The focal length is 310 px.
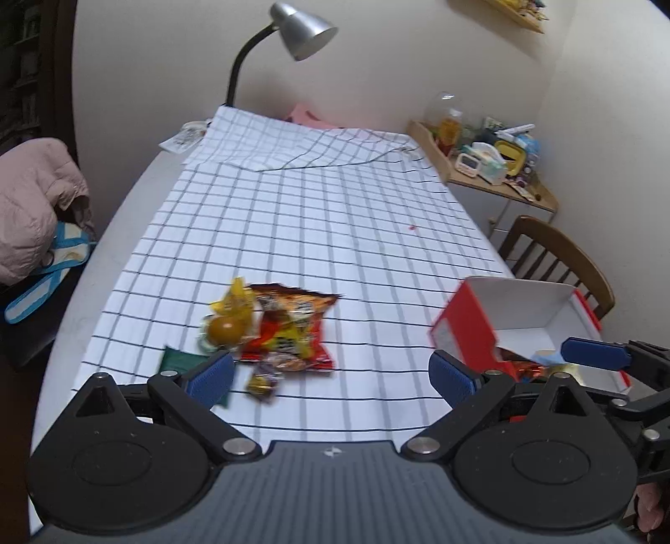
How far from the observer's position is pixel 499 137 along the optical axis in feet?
3.274

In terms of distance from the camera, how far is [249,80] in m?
0.848

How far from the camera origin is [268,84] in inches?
34.22

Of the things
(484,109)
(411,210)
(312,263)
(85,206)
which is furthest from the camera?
(484,109)

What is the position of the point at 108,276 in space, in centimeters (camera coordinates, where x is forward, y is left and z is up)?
(36.3, 31.7, 0.3)

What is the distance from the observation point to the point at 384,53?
33.26 inches

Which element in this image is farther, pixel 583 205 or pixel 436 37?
pixel 583 205

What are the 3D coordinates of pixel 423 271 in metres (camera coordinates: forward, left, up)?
(0.531, -0.160, 0.012)

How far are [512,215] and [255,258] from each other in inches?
37.71

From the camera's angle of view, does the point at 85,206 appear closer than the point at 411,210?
No

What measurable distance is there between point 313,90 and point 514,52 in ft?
2.719

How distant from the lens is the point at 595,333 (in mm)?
373

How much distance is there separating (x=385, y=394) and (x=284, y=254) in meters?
0.258

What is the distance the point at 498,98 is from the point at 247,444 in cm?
138.4

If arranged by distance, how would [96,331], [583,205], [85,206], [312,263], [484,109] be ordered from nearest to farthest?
[96,331], [312,263], [85,206], [583,205], [484,109]

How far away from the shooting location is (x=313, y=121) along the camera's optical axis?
962 mm

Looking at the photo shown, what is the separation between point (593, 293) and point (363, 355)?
2.884 ft

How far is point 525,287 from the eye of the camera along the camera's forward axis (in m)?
0.399

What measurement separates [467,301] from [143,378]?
38.0cm

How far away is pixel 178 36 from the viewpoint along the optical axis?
672 mm

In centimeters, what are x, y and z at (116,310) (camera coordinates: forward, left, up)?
(32.9, 27.4, -4.1)

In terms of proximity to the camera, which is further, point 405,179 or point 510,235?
point 510,235

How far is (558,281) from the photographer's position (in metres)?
0.867
